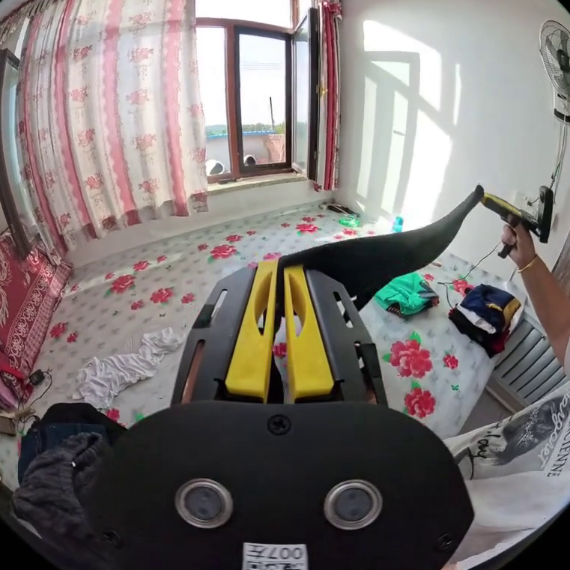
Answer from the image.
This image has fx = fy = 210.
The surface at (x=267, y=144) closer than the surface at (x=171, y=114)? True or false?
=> false
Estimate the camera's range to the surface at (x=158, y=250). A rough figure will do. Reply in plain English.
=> Maybe 1.6m.
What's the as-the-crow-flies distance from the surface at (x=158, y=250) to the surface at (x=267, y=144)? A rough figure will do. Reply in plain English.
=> Straight line: 1.5m.
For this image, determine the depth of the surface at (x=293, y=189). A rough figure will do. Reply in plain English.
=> It's 2.0m away.
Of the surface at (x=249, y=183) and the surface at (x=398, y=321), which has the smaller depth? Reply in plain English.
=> the surface at (x=398, y=321)
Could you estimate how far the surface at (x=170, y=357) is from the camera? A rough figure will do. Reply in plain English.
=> Around 0.8m.
